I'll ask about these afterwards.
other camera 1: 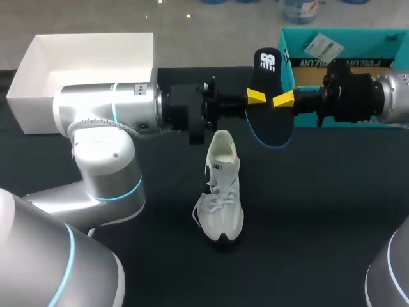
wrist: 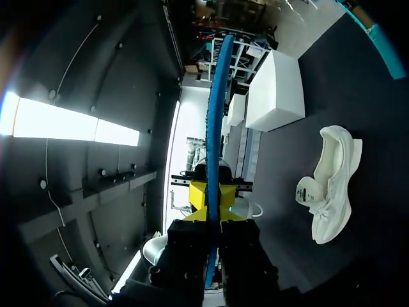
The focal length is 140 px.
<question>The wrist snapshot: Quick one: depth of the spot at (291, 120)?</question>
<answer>That's 0.49 m.</answer>
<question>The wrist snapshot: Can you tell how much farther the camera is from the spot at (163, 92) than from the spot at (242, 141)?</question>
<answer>Depth difference is 3.26 m.</answer>
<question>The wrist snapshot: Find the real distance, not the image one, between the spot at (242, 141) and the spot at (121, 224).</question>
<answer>The distance is about 4.01 m.</answer>
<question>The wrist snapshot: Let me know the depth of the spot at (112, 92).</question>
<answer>Approximately 2.07 m.</answer>
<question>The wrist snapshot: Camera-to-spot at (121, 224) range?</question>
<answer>It's about 2.89 m away.</answer>
